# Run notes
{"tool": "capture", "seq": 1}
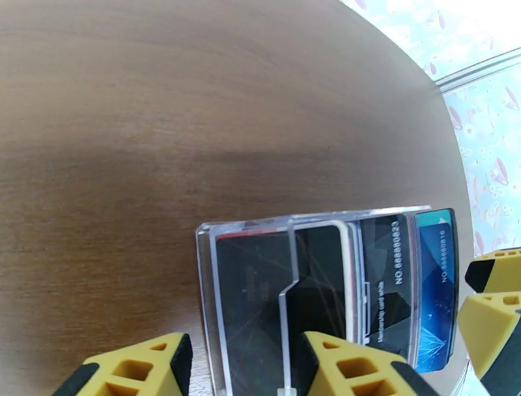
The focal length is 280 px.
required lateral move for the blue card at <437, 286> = right
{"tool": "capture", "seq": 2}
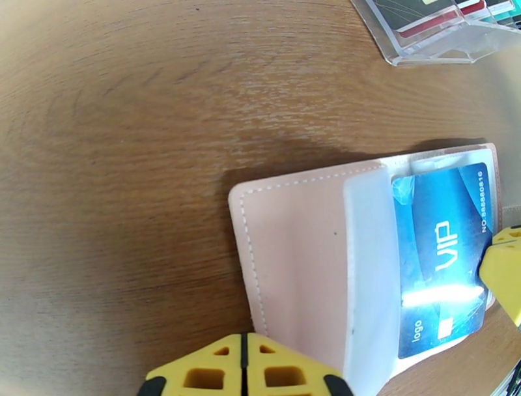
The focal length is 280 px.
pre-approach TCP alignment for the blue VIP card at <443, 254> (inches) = right 3.1 and up 1.0
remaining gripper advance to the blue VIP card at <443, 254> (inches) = 0.5
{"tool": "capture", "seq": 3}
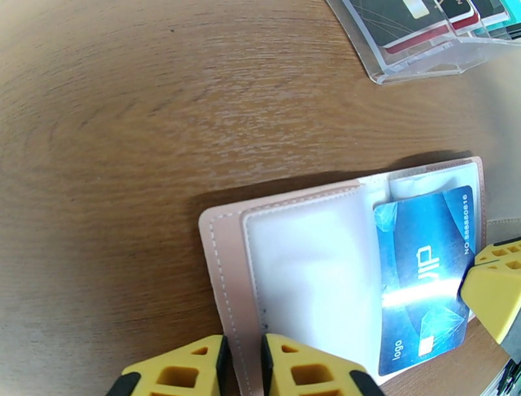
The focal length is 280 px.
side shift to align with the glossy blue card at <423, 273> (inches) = right 2.7
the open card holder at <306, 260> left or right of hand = right
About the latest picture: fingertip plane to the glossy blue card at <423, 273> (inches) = 0.4
